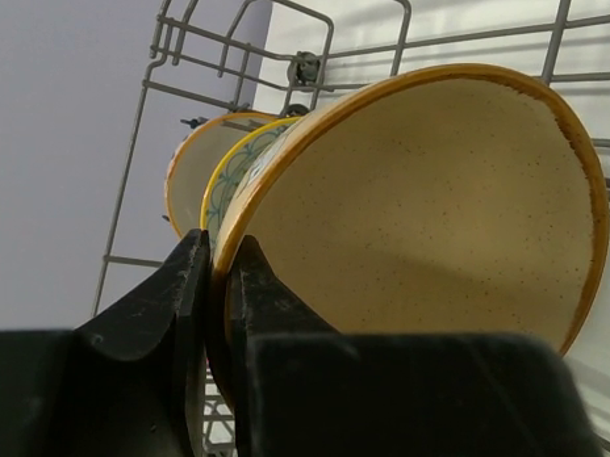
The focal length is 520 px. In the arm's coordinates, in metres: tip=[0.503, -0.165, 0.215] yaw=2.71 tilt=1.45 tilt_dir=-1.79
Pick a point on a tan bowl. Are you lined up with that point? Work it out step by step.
Tan bowl: pixel (427, 217)
Where the gripper would land if lowered vertically: (584, 301)
Gap right in the picture ≈ 0.023 m (measured in the arm's xy plane; from this camera angle, the point appears left of the landing spot)
Gap up in the picture ≈ 0.010 m
Picture right, in the arm's axes = (cos(yaw), sin(yaw)) = (cos(2.71), sin(2.71)) = (-0.908, 0.418)
Picture up, in the arm's axes = (-sin(yaw), cos(yaw)) = (-0.418, -0.908)
Move = gap right * picture right + gap up * picture up = 0.023 * (-0.908, 0.418) + 0.010 * (-0.418, -0.908) = (-0.025, 0.001) m
Goal = tip + move = (0.503, -0.165) + (-0.025, 0.001) = (0.478, -0.164) m
Length of the move = sqrt((-0.025)^2 + 0.001^2) = 0.025 m
Lined up (within 0.02 m)? 0.025 >= 0.02, so no
